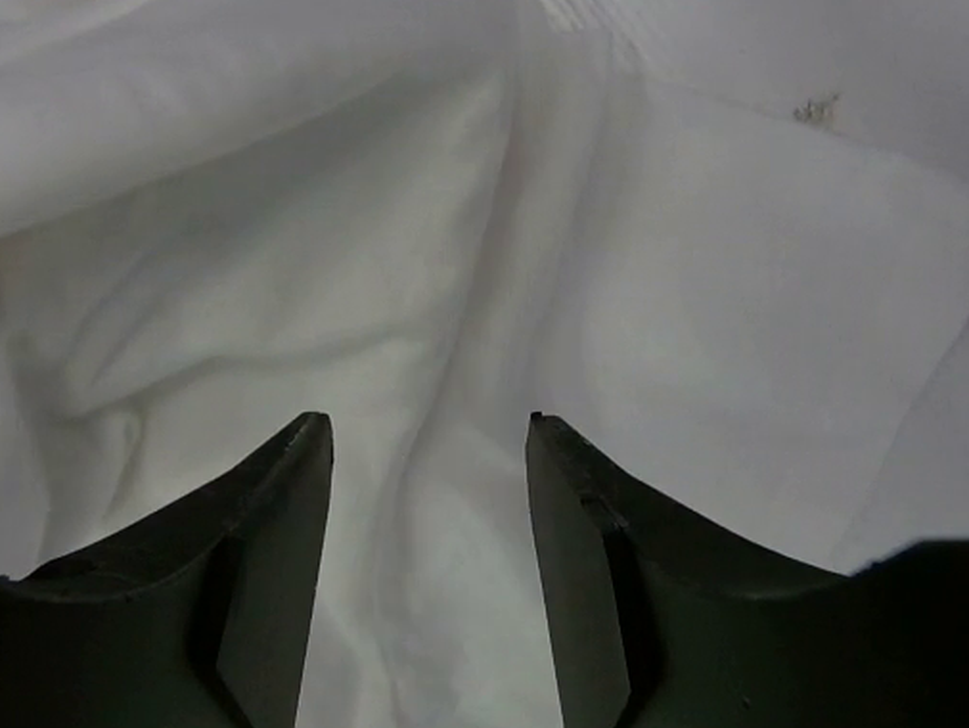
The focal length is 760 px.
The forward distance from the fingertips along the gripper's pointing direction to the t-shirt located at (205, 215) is 0.05 m.
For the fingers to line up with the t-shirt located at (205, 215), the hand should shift 0.05 m left.
